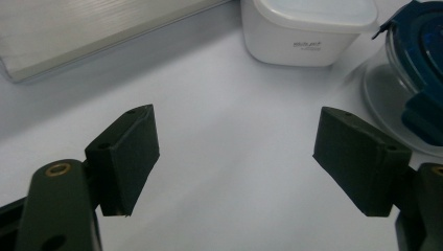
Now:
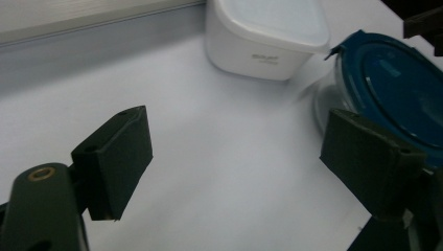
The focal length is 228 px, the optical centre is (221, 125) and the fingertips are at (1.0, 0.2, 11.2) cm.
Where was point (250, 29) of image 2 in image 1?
[290, 17]
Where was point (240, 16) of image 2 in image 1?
[280, 5]
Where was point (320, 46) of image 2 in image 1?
[367, 25]
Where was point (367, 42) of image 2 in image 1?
[423, 12]
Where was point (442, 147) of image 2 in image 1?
out of view
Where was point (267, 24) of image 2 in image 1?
[308, 10]
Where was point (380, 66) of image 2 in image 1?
[441, 37]
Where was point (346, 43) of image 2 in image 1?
[397, 17]
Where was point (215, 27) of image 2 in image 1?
[253, 20]
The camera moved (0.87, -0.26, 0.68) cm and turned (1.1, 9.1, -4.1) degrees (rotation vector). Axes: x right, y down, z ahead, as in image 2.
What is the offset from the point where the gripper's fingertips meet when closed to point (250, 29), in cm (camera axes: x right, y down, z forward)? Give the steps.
In image 1: (290, 17)
Lens distortion: small
Without the rotation = (290, 17) rotated by (-1.1, -9.1, 4.1) degrees = (259, 30)
Disparity in x = 259 - 250 = 9 px, too small to triangulate
Estimated depth: about 18.3 cm
Right of the camera = (x - centre x) * depth / focal length = (250 - 221) * 18.3 / 228 = 2.3 cm
Down from the camera = (y - centre y) * depth / focal length = (29 - 125) * 18.3 / 228 = -7.7 cm
Offset = (right, down, depth) - fingertips = (2.3, -7.7, 18.3) - (1.0, 0.2, 11.2) = (1.3, -7.9, 7.1) cm
Would closing now pinch that exact spot? no
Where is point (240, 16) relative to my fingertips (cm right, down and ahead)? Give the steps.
In image 1: (280, 5)
Lens distortion: small
Without the rotation = (280, 5) rotated by (-1.1, -9.1, 4.1) degrees = (250, 17)
Disparity in x = 250 - 240 = 10 px
Pixels from centre = 250 - 221 = 29 px
Depth = (focal length * move right - pixels from centre * move ahead) / disparity = (228 * 0.87 - 29 * 0.68) / 10 = (198.36 - 19.72) / 10 = 178.64 / 10 = 17.9 cm
Right of the camera = (x - centre x) * depth / focal length = (240 - 221) * 17.9 / 228 = 1.5 cm
Down from the camera = (y - centre y) * depth / focal length = (16 - 125) * 17.9 / 228 = -8.6 cm
Offset = (right, down, depth) - fingertips = (1.5, -8.6, 17.9) - (1.0, 0.2, 11.2) = (0.5, -8.8, 6.7) cm
Would closing now pinch that exact spot? no
